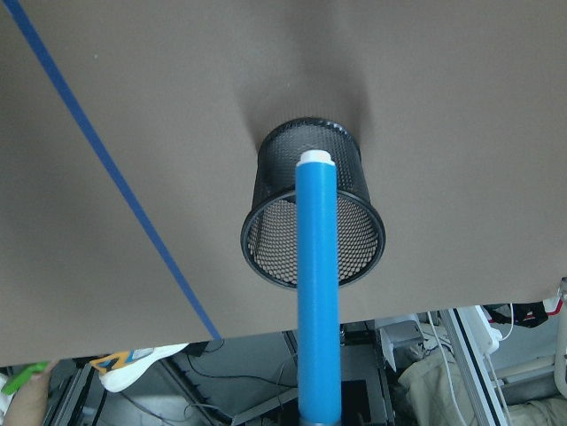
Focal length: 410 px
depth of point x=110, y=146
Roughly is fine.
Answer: around 0.33 meters
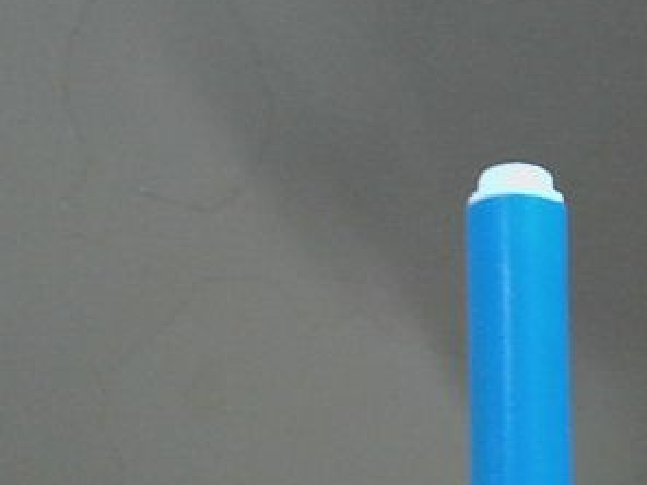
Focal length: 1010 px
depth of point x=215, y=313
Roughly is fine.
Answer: around 0.30 meters
